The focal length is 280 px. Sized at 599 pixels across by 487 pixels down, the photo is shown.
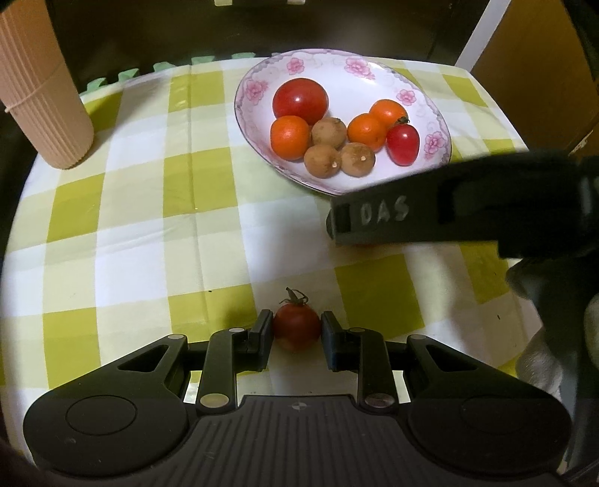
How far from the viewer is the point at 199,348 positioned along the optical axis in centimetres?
9.5

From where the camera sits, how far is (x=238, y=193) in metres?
0.195

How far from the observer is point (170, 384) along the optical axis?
69 millimetres

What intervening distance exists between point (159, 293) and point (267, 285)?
2.79 inches

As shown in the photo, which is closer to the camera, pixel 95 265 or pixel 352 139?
pixel 95 265

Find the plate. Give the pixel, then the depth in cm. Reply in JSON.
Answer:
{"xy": [337, 81], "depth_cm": 23.9}

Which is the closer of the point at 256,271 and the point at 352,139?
the point at 256,271

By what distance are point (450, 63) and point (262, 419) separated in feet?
1.438

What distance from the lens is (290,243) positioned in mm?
188

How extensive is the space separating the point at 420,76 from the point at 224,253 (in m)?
0.313

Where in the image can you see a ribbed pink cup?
(41, 94)

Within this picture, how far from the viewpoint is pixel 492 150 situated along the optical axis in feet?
0.820

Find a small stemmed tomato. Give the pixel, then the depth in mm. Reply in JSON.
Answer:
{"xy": [297, 324], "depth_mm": 140}

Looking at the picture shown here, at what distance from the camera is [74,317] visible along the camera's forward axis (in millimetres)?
144

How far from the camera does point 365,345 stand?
0.092m

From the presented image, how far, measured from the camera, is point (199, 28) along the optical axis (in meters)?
0.212

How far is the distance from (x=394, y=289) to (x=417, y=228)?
11.5 cm

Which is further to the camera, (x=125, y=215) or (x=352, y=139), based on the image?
(x=352, y=139)

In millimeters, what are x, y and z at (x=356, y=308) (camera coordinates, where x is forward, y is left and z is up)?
(178, -39, -36)

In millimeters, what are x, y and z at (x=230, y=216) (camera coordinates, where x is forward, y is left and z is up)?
(188, 47, 25)
